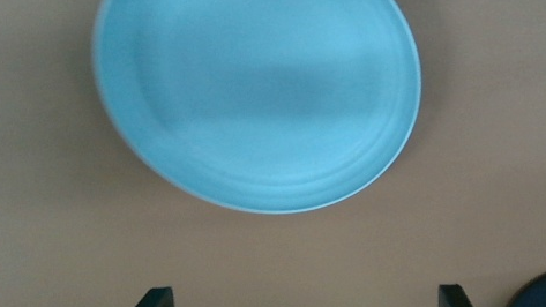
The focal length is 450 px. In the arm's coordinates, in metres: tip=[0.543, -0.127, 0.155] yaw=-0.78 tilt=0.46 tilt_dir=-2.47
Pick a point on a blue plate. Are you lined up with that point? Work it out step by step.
Blue plate: at (256, 65)
Where the gripper would land: (332, 87)
Offset right in the picture: about -0.050 m
Offset up in the picture: about 0.015 m
Picture right, in the arm's axes = (cos(yaw), sin(yaw)) = (cos(-0.78), sin(-0.78)) = (0.711, -0.703)
Picture up, in the arm's axes = (-sin(yaw), cos(yaw)) = (0.703, 0.711)
Move = offset right * picture right + offset up * picture up = -0.050 * (0.711, -0.703) + 0.015 * (0.703, 0.711) = (-0.025, 0.046) m
Goal = tip + move = (0.543, -0.127) + (-0.025, 0.046) = (0.518, -0.081) m
Length of the move = sqrt((-0.025)^2 + 0.046^2) = 0.052 m
Lined up (within 0.02 m)? 0.052 >= 0.02, so no
